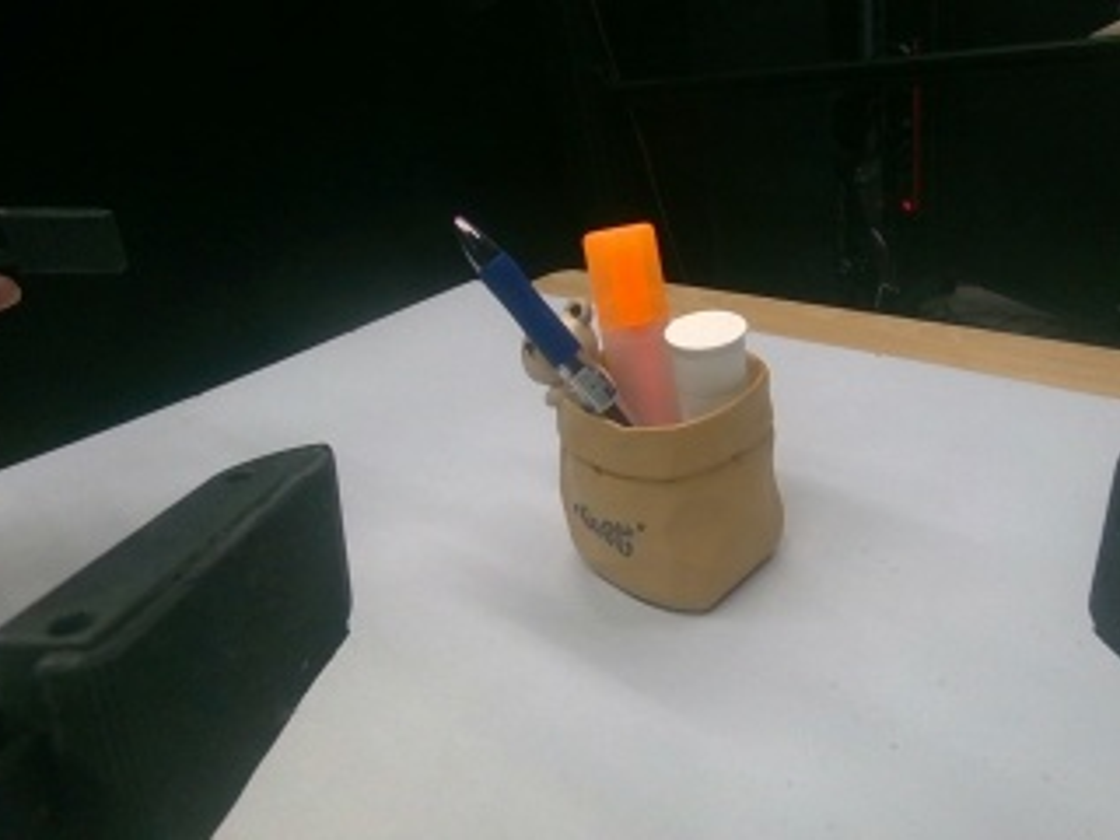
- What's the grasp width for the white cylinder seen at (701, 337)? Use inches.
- 0.9in
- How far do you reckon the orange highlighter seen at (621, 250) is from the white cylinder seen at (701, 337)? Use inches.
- 2.0in
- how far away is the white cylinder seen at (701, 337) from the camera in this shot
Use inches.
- 9.5in
